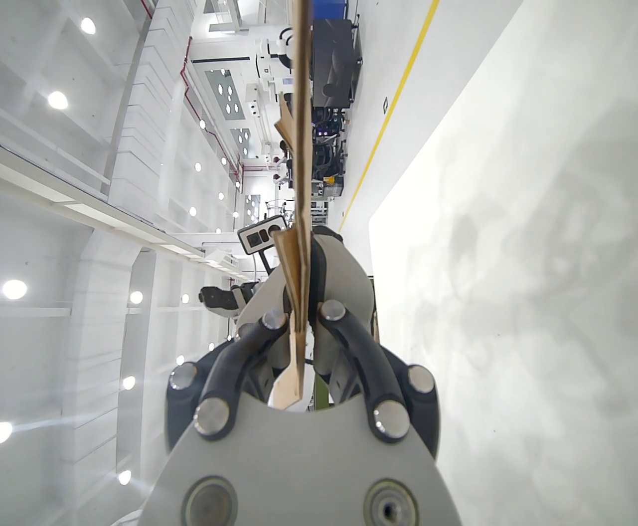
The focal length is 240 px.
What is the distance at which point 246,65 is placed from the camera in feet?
19.545

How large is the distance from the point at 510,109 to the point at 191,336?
22.984 feet

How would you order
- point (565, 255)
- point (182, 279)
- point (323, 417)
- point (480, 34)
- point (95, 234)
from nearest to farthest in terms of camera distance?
1. point (323, 417)
2. point (565, 255)
3. point (480, 34)
4. point (95, 234)
5. point (182, 279)

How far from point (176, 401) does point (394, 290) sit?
54.6 cm

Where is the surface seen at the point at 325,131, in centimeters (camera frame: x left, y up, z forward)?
(-24.2, 225.0, 443.4)

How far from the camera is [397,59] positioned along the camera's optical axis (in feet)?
6.869

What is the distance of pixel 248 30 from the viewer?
5.436 metres

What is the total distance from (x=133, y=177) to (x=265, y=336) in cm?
548.9

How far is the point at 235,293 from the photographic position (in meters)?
0.226

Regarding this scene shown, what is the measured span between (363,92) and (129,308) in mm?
5723

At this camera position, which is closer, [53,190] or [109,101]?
[53,190]

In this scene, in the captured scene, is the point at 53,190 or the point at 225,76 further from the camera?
the point at 225,76

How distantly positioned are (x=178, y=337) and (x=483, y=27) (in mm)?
6781

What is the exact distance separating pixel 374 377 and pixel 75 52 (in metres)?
6.039

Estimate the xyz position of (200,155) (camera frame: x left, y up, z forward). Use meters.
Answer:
(3.120, 2.649, 6.472)

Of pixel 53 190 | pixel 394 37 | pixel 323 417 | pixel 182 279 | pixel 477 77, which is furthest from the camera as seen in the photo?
pixel 182 279

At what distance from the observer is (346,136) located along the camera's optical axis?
4.408 meters

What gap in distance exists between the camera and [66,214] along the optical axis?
3262 mm

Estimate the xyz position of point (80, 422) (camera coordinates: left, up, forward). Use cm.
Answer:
(355.7, -264.7, 324.4)

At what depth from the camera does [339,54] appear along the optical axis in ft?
10.402

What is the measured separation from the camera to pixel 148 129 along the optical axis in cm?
456.1

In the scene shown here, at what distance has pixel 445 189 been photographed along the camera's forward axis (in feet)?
1.143

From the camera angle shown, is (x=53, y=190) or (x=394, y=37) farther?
(x=53, y=190)
